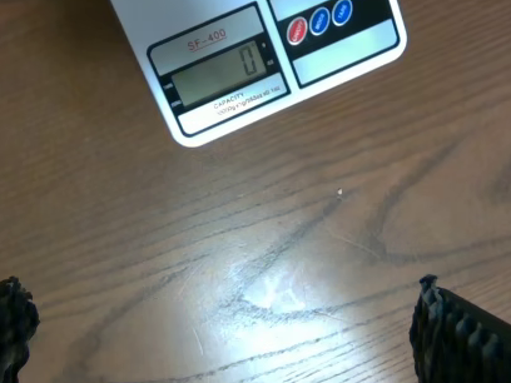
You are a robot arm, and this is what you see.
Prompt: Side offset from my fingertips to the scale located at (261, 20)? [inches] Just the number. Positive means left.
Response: -0.8

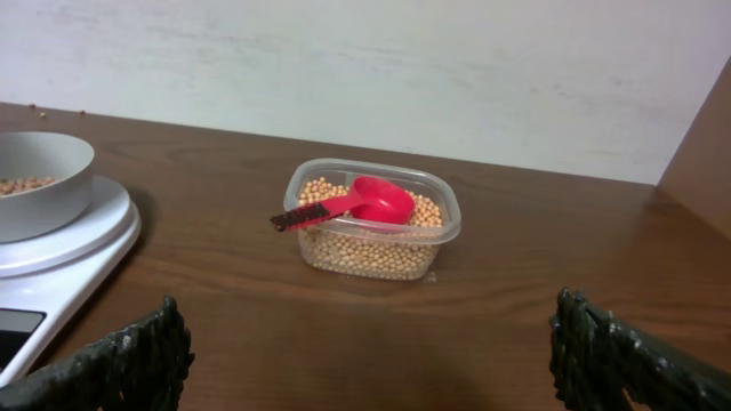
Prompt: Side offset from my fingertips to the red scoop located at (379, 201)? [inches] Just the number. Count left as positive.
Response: -0.6

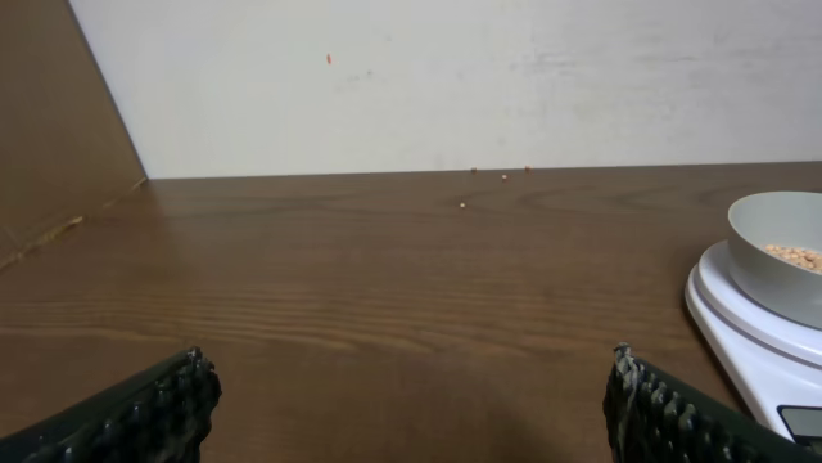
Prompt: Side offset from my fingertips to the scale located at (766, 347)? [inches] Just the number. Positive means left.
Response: -8.8

